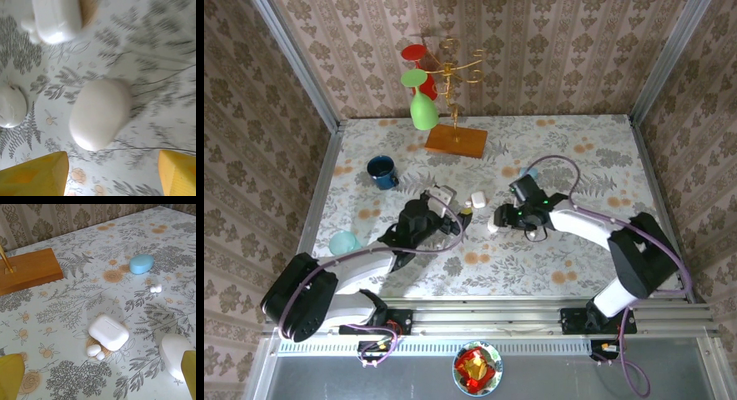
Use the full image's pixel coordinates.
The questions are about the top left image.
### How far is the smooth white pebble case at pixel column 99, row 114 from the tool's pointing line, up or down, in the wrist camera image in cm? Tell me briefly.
1.1 cm up in the wrist view.

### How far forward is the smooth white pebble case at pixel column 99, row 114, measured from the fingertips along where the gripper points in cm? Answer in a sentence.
It's 3.2 cm.

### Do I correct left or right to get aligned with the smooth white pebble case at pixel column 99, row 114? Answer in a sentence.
For the smooth white pebble case at pixel column 99, row 114, it's left.

